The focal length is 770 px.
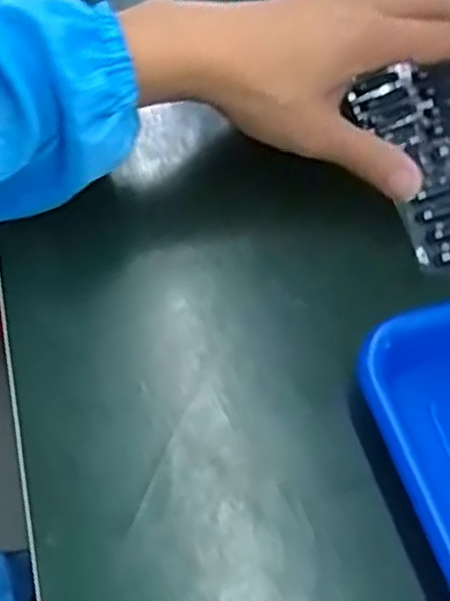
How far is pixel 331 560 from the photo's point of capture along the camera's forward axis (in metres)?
0.327

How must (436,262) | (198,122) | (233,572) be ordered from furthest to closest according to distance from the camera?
(198,122) → (436,262) → (233,572)

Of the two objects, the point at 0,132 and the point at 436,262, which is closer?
the point at 0,132

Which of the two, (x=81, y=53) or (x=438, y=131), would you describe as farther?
(x=438, y=131)

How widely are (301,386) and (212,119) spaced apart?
16.9 cm

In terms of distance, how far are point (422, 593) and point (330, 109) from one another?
23.0 centimetres

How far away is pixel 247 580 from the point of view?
317 mm

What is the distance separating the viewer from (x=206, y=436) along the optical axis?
350 millimetres

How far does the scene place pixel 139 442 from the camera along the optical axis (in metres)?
0.347

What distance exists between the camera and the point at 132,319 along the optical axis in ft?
1.257

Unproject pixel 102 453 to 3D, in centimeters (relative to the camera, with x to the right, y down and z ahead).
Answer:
(-5.6, 6.9, 34.4)

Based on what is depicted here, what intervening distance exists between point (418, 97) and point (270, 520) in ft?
0.853

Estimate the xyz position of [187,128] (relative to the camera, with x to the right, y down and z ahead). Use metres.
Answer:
(-0.021, -0.096, 0.447)

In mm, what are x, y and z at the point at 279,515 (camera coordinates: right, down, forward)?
(24, 95, 335)

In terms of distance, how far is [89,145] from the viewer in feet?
1.162

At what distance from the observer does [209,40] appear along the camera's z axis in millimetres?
373

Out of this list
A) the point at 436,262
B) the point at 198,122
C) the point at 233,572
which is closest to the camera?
the point at 233,572

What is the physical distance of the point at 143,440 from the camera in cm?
34.7

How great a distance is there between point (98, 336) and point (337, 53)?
0.180 m

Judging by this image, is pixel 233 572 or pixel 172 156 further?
pixel 172 156

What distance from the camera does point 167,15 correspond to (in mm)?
374

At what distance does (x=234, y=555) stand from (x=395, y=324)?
0.127 meters

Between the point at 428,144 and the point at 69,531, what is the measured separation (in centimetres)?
28.3
